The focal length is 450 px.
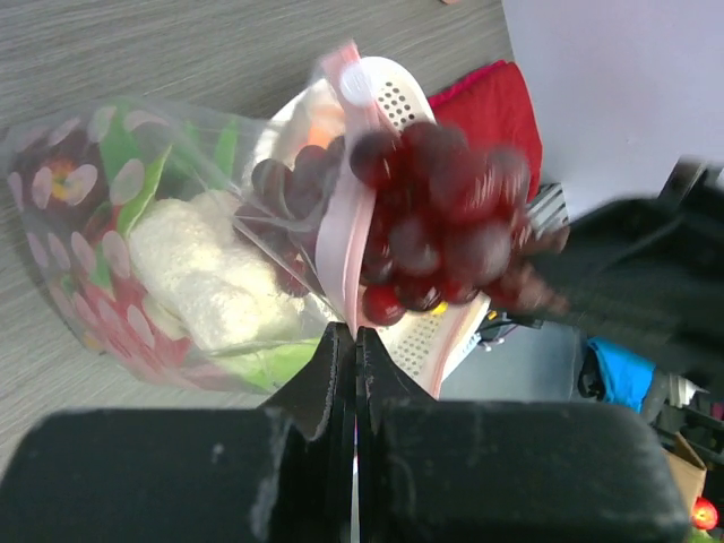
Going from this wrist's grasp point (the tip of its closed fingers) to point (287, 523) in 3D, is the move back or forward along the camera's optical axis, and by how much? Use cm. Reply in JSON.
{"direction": "back", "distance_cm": 10.9}

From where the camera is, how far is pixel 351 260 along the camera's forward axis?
14.7cm

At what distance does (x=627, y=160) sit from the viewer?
29.38 inches

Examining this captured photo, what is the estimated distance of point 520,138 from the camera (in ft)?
2.267

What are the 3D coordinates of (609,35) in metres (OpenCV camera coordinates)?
(0.369, -0.357, 0.658)

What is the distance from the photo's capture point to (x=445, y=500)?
30 millimetres

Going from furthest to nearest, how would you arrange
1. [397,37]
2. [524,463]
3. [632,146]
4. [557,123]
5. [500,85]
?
[557,123] → [632,146] → [500,85] → [397,37] → [524,463]

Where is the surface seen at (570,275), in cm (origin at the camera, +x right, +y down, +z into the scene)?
(7.9, 0.1, 16.8)

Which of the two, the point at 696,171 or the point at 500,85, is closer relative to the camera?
the point at 696,171

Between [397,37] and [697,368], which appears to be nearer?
[697,368]

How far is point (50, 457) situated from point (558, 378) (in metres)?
1.006

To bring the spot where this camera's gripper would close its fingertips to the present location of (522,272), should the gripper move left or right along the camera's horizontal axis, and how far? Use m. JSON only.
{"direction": "right", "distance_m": 0.064}

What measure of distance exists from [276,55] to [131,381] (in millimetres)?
359

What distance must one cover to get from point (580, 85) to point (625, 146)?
0.413ft

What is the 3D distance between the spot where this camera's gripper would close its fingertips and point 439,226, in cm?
5.0

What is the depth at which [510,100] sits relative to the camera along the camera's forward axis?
0.666 m

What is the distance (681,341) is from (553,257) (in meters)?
0.061

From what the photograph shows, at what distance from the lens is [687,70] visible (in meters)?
0.622

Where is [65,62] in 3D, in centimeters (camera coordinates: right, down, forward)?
(-24.1, -17.1, 35.5)

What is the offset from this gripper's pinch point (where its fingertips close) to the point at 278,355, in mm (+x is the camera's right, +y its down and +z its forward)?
(-38, 22, 69)

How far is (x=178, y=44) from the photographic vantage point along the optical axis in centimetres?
40.8

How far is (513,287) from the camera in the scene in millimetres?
171

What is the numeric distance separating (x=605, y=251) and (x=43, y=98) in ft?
1.351

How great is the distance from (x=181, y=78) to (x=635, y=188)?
0.738 m

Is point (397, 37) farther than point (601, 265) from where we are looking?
Yes

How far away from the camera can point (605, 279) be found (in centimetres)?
16.6

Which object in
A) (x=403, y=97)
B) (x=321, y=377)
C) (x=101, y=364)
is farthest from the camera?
(x=403, y=97)
